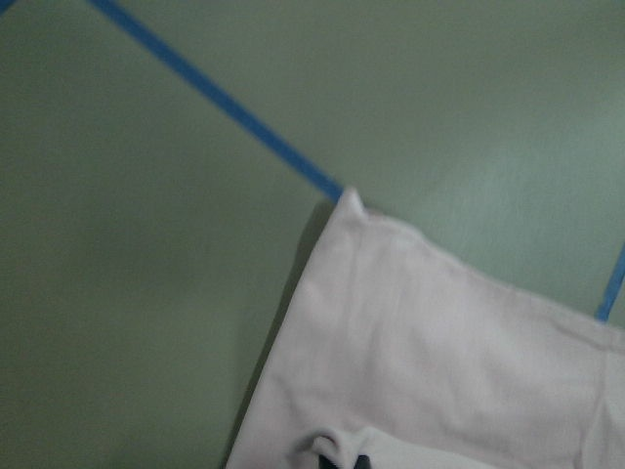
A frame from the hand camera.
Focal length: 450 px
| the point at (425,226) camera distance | 0.281 m |
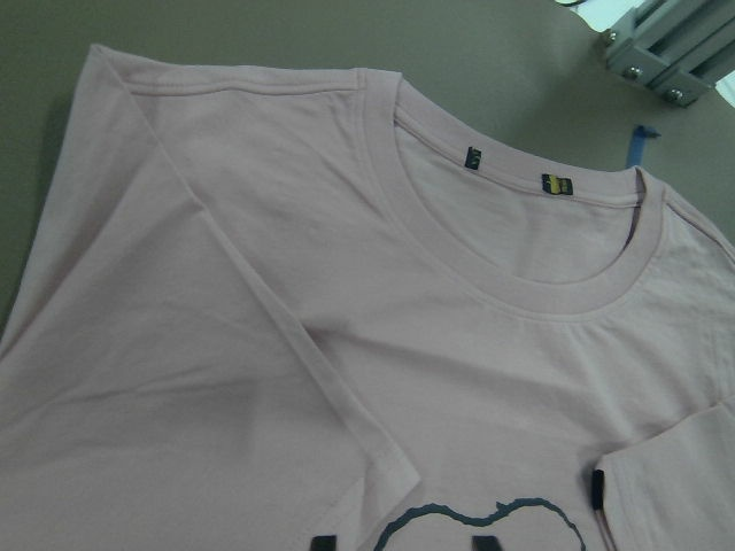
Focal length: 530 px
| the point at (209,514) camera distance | 0.198 m |
